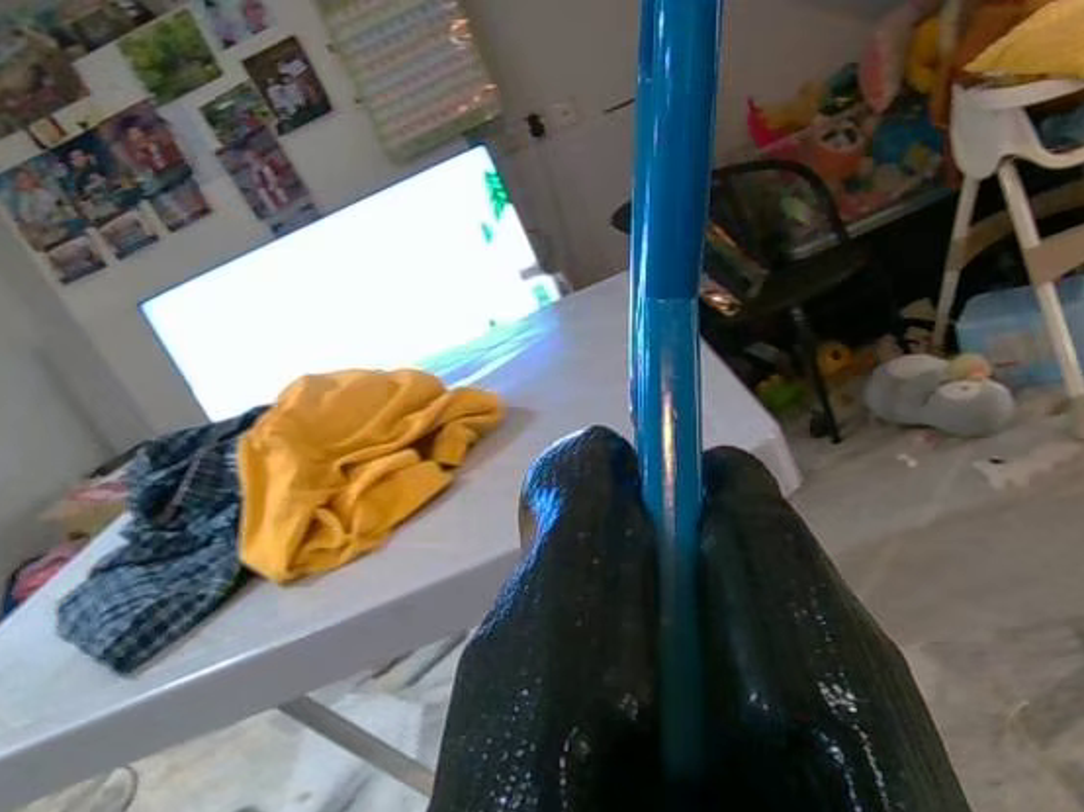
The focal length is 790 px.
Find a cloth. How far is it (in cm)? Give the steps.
Pixel: (353, 449)
Endpoints: (241, 545), (435, 379)
Size in the image = √((435 − 241)² + (545 − 379)²) = 255 px
Actual size ≈ 20.6 cm
Depth = focal length × actual size ÷ size in the image = 790 × 20.6 ÷ 255 = 63.8 cm
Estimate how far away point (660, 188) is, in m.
0.091
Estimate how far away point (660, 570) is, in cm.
7.8
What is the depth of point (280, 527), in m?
0.576
